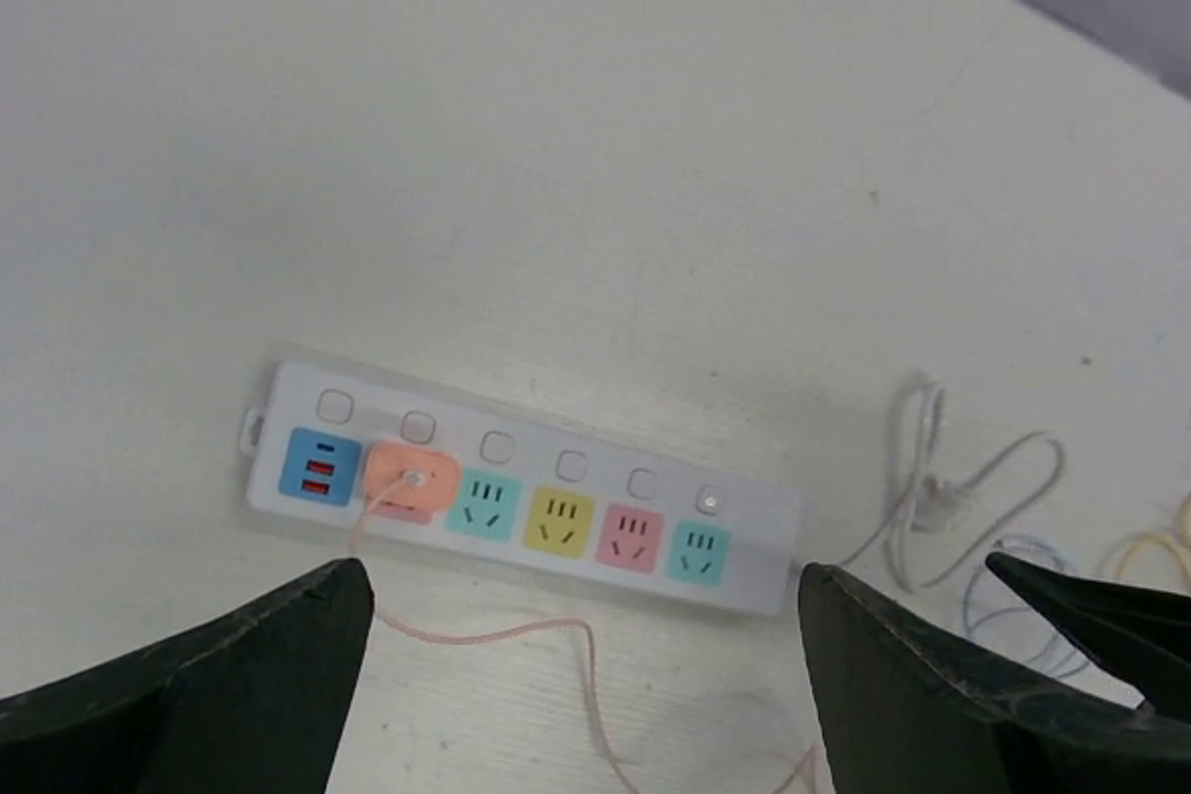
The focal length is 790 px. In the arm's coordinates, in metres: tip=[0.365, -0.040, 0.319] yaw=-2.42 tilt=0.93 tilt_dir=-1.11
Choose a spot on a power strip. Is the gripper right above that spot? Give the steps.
Power strip: pixel (551, 498)
Going straight down, the gripper lands at: (433, 524)
Error right in the image ≈ 0.062 m
Error up in the image ≈ 0.013 m
Image right, in the arm's axes = (cos(yaw), sin(yaw)) = (cos(-2.42), sin(-2.42)) = (-0.751, -0.661)
Image up, in the arm's axes = (-sin(yaw), cos(yaw)) = (0.661, -0.751)
Move = error right × image right + error up × image up = 0.062 × (-0.751, -0.661) + 0.013 × (0.661, -0.751) = (-0.038, -0.051) m
Goal = tip + move = (0.365, -0.040) + (-0.038, -0.051) = (0.327, -0.091) m
Length of the move = √((-0.038)² + (-0.051)²) = 0.064 m
Lined up (within 0.02 m)? 0.064 ≥ 0.02, so no
